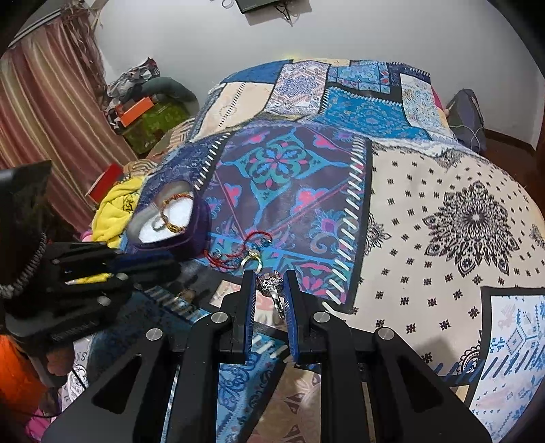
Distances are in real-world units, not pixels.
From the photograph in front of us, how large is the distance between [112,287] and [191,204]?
139mm

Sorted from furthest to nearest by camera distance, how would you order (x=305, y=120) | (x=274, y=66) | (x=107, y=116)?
(x=107, y=116)
(x=274, y=66)
(x=305, y=120)

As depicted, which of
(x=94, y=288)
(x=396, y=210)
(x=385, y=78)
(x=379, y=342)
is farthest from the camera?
(x=385, y=78)

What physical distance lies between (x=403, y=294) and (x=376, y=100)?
54.7 cm

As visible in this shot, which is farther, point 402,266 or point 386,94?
point 386,94

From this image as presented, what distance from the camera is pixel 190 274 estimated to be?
0.195 m

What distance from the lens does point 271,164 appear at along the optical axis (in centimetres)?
23.5

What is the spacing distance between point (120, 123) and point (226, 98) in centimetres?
133.5

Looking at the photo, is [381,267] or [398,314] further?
[381,267]

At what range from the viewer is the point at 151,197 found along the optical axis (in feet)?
0.994

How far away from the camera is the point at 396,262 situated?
14.3 cm

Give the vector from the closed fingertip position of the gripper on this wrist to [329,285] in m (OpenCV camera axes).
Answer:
(0.049, 0.011, 0.027)

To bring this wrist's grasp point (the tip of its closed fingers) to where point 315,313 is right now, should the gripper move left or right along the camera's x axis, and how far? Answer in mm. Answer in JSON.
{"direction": "right", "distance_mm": 19}

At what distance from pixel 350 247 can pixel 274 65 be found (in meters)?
0.729

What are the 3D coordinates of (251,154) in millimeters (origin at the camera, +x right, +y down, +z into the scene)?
(-18, -90, 257)

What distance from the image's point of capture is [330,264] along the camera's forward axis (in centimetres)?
16.9

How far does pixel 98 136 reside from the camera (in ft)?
4.236

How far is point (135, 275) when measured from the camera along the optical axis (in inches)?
4.93

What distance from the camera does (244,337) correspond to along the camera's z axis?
70 mm

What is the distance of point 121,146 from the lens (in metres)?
1.462

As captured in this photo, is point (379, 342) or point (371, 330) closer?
point (379, 342)

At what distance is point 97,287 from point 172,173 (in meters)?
0.242

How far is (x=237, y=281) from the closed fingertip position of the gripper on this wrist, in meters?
0.058

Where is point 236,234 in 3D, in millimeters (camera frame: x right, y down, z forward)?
(-29, 10, 211)

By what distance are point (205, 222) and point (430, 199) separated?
233 mm

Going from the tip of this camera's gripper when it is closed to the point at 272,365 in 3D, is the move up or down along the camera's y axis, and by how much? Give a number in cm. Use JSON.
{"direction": "down", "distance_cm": 6.3}

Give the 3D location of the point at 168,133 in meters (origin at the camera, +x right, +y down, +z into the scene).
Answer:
(-0.588, -0.557, 1.090)
